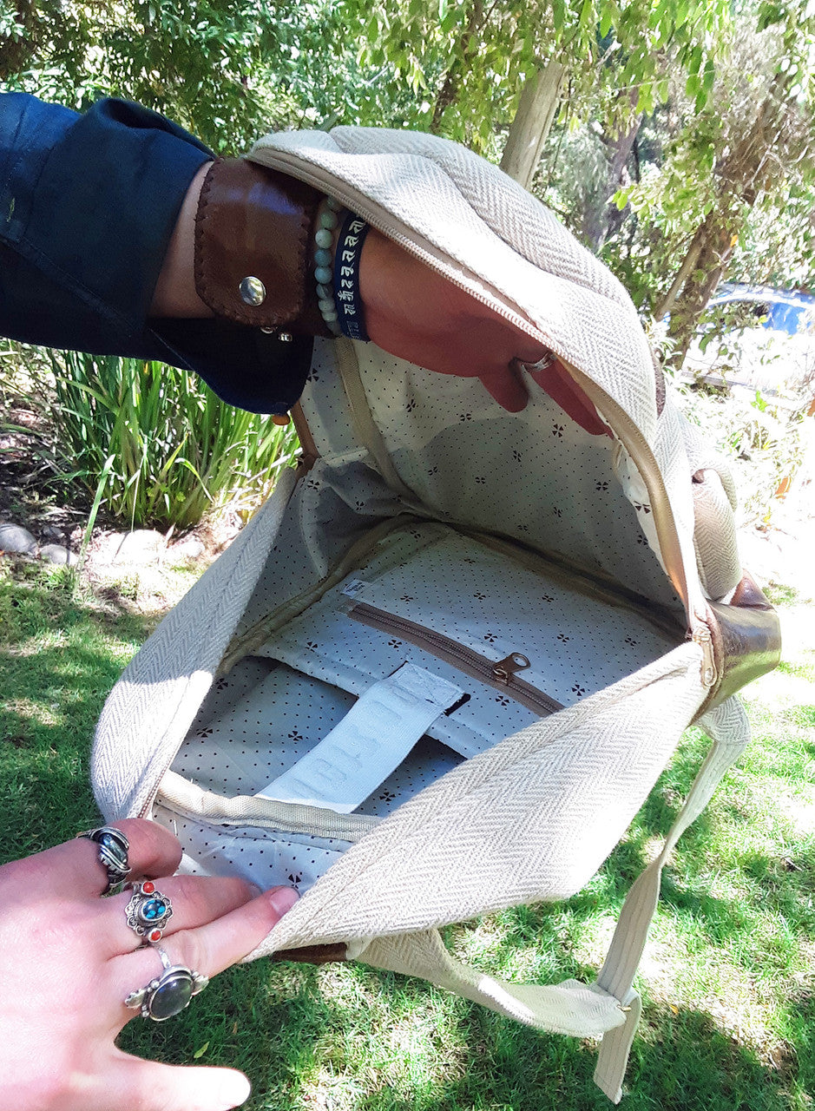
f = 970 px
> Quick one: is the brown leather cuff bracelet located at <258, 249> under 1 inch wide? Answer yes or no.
No.
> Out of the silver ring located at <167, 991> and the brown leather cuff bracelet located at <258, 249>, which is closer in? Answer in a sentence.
The silver ring is nearer.
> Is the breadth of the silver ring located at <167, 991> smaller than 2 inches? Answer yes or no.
Yes.
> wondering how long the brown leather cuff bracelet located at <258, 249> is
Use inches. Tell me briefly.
Looks like 2.8 inches.
